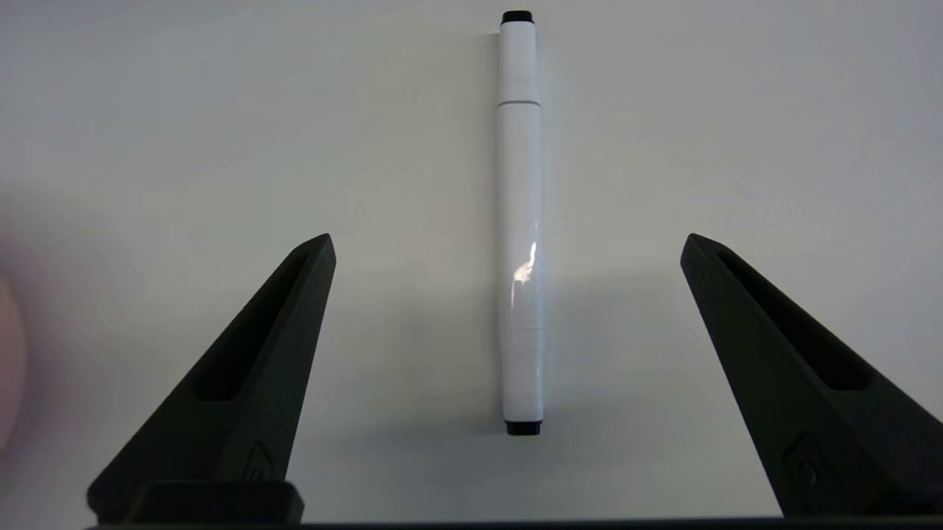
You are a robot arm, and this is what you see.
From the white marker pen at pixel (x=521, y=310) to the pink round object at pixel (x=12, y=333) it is 18.7 cm.
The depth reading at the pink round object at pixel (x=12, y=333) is 17.2 cm.
